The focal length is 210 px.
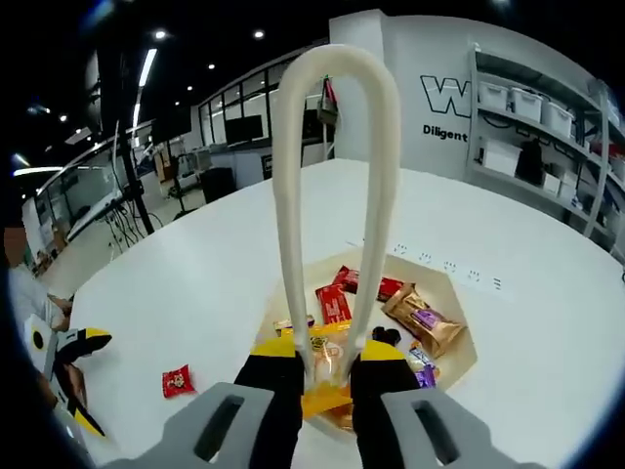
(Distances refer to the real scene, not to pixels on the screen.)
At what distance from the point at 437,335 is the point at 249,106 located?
16.411ft

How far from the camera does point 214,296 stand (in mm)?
249

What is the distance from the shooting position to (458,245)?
0.315 m

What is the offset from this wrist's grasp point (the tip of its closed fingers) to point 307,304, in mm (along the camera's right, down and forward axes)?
(-30, 13, 100)

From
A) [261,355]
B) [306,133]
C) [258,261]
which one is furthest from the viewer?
[306,133]

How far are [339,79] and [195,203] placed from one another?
273.6cm

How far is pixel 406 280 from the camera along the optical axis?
0.236 m

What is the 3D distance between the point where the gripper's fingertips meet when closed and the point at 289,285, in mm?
80

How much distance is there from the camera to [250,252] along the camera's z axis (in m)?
0.332

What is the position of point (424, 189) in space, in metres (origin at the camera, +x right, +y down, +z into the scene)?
(0.305, -0.168, 0.560)

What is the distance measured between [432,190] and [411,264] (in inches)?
17.09

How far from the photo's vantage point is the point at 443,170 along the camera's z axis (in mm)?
1998

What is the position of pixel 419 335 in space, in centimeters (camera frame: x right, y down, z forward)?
(9.3, 8.9, 17.3)

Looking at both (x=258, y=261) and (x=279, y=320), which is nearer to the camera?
(x=279, y=320)

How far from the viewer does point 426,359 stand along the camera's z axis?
5.68 inches

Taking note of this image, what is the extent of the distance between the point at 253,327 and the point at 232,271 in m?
0.116

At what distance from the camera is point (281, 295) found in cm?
21.9

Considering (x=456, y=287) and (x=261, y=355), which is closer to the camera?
(x=261, y=355)

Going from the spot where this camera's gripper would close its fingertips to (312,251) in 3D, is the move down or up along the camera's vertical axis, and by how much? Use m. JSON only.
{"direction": "up", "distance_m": 0.044}

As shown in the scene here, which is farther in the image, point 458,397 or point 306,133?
point 306,133

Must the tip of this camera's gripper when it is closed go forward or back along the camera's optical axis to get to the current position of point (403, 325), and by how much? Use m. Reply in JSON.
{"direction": "forward", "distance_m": 0.065}

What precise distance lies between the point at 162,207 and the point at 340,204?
3.924 m

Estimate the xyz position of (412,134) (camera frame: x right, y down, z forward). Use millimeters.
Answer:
(1036, -1286, 2006)

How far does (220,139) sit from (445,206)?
580.3 centimetres

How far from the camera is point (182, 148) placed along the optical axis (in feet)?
11.204

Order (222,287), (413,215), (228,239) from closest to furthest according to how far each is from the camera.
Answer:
(222,287) < (228,239) < (413,215)

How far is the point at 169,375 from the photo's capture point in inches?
5.28
